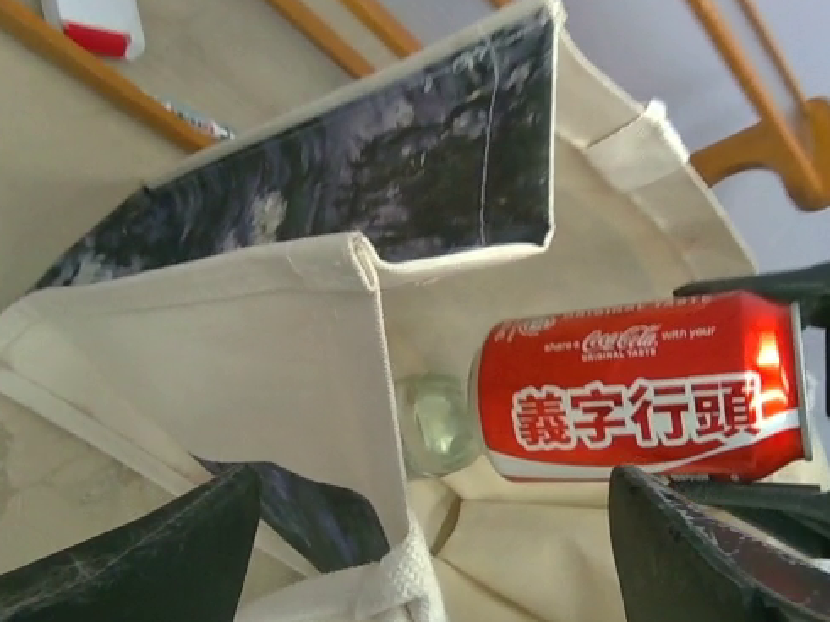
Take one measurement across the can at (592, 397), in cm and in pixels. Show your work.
Real size ≈ 10.7 cm
Opposite edges: (475, 407), (800, 381)
Apparent size = √((800 − 475)² + (407 − 381)²) = 326 px
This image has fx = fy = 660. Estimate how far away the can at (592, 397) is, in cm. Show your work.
Depth = focal length × real size ÷ apparent size = 660 × 10.7 ÷ 326 = 21.7 cm
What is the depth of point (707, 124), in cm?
57.6
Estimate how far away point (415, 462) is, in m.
0.396
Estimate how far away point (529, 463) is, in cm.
23.7
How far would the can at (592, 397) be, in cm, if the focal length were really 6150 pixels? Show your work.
Depth = focal length × real size ÷ apparent size = 6150 × 10.7 ÷ 326 = 201.9 cm
